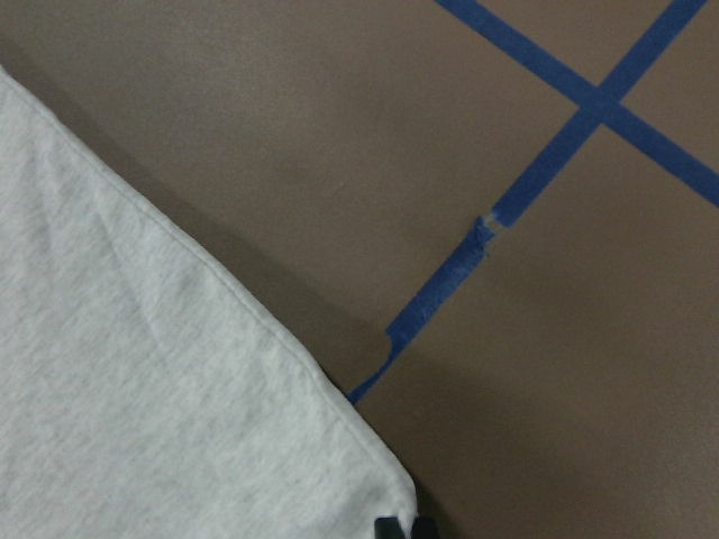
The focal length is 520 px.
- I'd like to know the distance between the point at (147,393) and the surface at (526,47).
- 7.9 inches or so.
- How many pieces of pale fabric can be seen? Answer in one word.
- One
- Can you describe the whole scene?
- A pale grey or white piece of fabric lies across the lower left of a brown surface. Blue tape lines cross near the upper right, and one of them is torn and runs towards the fabric. Small dark tips show at the bottom edge, probably part of the gripper.
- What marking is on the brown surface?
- Crossing strips of blue tape
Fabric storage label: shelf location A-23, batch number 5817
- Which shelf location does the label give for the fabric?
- A-23
